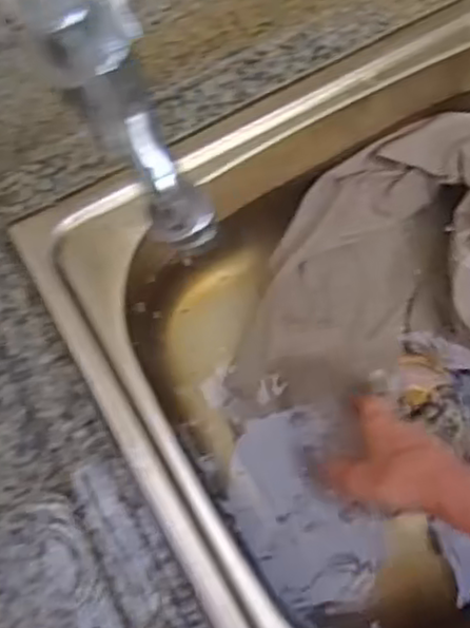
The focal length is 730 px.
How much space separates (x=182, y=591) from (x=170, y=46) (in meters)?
0.385

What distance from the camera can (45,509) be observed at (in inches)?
19.39

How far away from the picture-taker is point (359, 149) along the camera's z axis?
699 mm

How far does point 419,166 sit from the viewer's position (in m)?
0.701

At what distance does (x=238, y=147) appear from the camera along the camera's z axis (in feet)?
1.992

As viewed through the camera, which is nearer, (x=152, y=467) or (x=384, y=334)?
(x=152, y=467)

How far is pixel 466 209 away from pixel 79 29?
1.645 ft

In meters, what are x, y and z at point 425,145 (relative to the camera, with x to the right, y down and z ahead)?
(0.184, -0.164, 0.703)

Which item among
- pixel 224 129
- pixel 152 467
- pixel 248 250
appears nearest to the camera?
pixel 152 467

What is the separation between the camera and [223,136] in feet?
1.966

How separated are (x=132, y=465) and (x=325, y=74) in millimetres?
357

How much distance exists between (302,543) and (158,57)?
401mm

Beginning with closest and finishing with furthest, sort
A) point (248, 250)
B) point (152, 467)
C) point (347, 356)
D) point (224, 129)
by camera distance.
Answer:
point (152, 467) < point (224, 129) < point (347, 356) < point (248, 250)

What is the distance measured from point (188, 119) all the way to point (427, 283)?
28.5cm

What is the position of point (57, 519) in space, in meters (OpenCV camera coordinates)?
(-0.118, 0.134, 0.490)

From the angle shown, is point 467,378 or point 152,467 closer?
point 152,467

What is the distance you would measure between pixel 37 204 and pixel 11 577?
0.268 m

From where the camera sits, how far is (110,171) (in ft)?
1.870

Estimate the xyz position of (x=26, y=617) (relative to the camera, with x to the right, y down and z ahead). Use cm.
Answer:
(-13.2, 19.0, 47.3)

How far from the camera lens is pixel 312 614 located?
56.8cm

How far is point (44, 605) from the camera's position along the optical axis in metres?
0.476

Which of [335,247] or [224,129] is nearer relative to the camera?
[224,129]

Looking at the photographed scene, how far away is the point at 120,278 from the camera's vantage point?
0.559 metres
